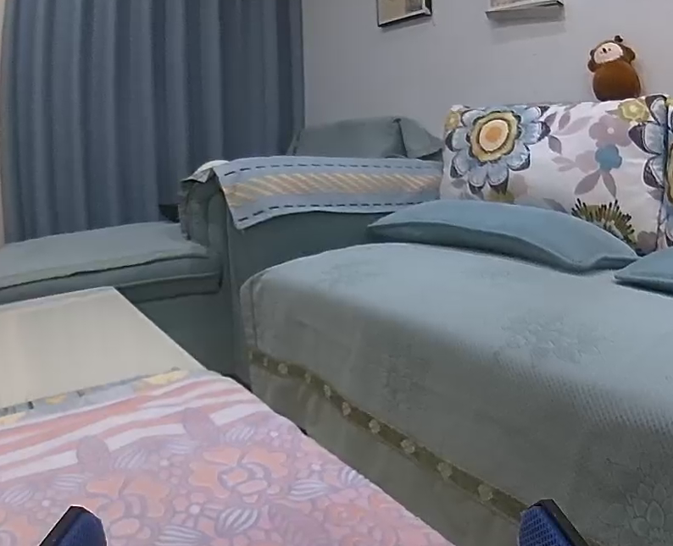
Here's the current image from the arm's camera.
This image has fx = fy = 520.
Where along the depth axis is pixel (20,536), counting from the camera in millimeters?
Around 272 millimetres.
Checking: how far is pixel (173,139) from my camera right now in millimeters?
2310 millimetres.
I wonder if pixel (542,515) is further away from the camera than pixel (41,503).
no
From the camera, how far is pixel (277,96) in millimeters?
About 2574 millimetres.
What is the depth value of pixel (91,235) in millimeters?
Somewhere near 1738 millimetres.
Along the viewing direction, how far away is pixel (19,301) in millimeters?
Approximately 1098 millimetres.
